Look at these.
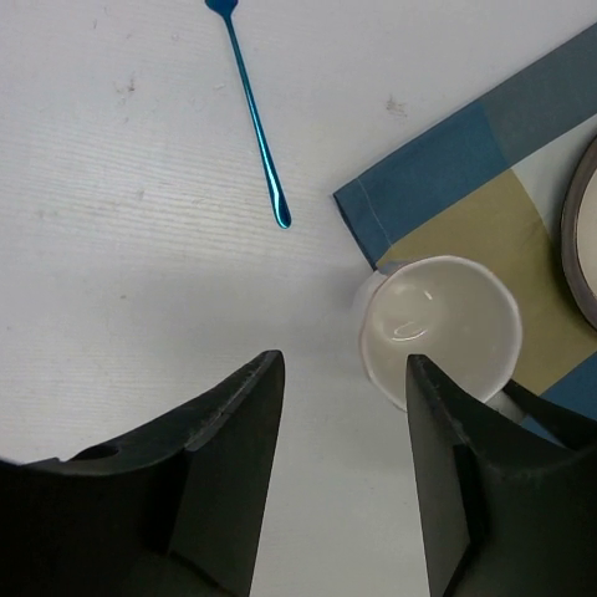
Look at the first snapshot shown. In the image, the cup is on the right.
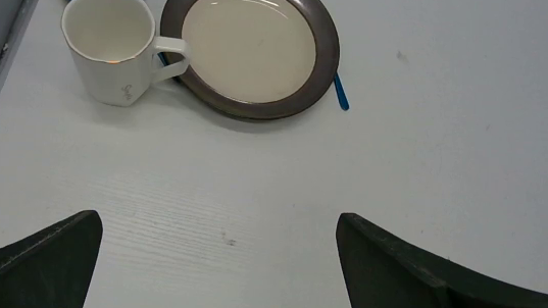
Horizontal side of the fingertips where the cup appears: left
